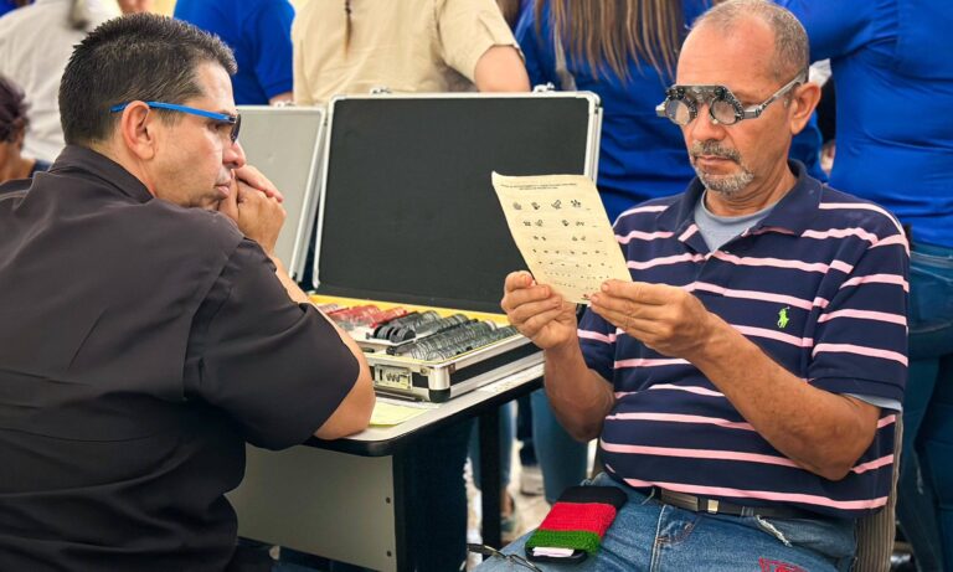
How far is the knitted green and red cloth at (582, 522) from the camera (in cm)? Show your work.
Edges: (605, 485), (550, 562)
Physical size ≈ 16.1 cm
Apparent size = sqrt((605 - 550)^2 + (562 - 485)^2) = 95 px
Focal length ≈ 1040 px
Distance from the camera = focal length * physical size / apparent size = 1040 * 16.1 / 95 = 176.3 cm
